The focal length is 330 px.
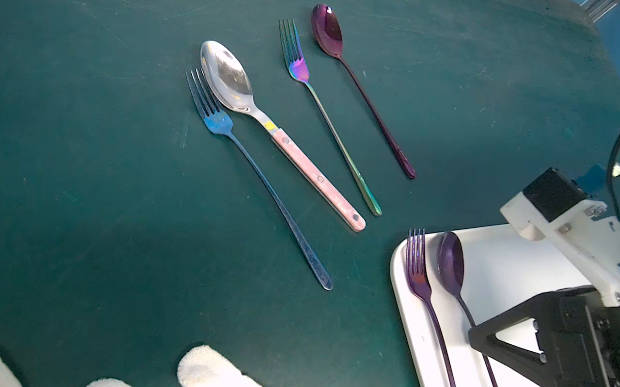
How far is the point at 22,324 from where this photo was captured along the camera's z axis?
185 millimetres

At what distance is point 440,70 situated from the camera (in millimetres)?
443

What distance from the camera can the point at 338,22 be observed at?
0.405m

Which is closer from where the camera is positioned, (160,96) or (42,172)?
(42,172)

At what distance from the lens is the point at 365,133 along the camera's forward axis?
13.89 inches

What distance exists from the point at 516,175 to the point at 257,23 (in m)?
0.346

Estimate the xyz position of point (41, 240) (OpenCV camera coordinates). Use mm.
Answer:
(-181, 29, 205)

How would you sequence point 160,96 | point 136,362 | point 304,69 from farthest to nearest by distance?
point 304,69, point 160,96, point 136,362

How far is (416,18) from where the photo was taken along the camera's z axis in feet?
1.534

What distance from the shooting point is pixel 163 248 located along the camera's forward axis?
0.766 ft

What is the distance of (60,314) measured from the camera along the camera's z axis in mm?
195

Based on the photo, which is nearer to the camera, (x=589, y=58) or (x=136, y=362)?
(x=136, y=362)

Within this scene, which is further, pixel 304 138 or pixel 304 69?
pixel 304 69

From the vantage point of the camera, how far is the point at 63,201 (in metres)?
0.219

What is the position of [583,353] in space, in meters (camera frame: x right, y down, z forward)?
(0.172, 0.095, 0.221)

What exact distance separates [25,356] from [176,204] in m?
0.127

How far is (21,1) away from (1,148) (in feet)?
0.434

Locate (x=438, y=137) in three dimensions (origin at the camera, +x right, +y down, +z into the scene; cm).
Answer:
(14.5, -5.8, 39.4)

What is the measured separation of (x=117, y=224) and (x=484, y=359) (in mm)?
323

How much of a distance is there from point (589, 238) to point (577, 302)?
0.135 feet

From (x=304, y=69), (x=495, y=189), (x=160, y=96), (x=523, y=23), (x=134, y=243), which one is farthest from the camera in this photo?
(x=523, y=23)

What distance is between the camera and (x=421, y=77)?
424mm

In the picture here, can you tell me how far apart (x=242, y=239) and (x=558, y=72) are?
1.876 ft
